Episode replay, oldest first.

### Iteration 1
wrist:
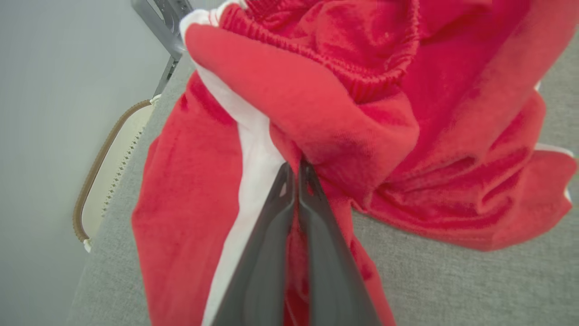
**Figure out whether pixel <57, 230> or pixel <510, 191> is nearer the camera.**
pixel <510, 191>

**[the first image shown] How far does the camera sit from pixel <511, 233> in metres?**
around 0.10 m

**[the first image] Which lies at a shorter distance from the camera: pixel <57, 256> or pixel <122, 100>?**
pixel <57, 256>


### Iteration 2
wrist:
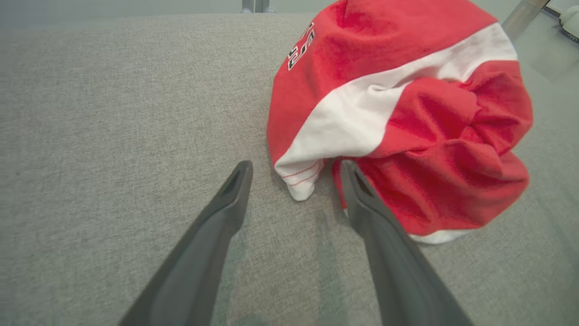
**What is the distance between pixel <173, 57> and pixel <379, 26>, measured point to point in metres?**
around 0.18 m


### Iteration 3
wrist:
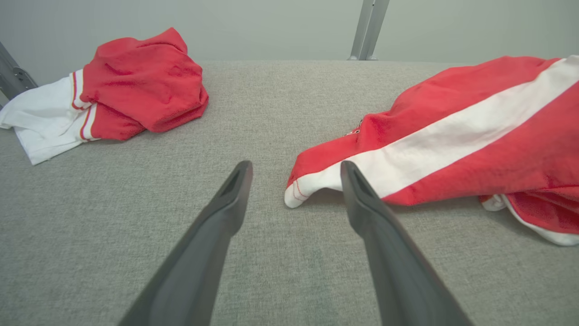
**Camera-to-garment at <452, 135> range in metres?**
around 0.16 m

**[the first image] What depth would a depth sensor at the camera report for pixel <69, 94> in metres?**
around 0.38 m

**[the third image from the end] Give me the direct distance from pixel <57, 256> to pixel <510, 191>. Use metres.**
around 0.60 m


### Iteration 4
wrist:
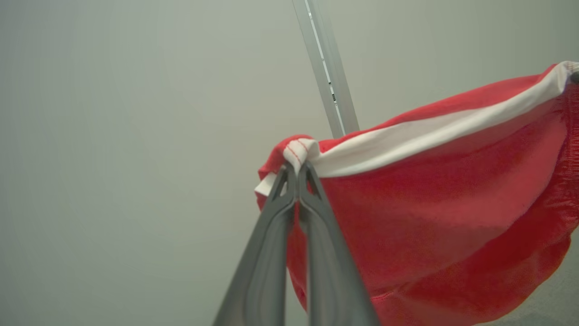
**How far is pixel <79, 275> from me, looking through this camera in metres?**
around 0.42 m

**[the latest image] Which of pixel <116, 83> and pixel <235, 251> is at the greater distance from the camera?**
pixel <235, 251>

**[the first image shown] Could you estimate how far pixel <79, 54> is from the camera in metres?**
around 0.39 m

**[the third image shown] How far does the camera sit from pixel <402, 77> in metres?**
around 0.34 m

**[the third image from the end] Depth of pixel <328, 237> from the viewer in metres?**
around 0.13 m

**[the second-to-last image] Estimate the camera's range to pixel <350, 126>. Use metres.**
around 0.24 m

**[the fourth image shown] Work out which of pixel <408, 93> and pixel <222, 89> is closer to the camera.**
pixel <222, 89>

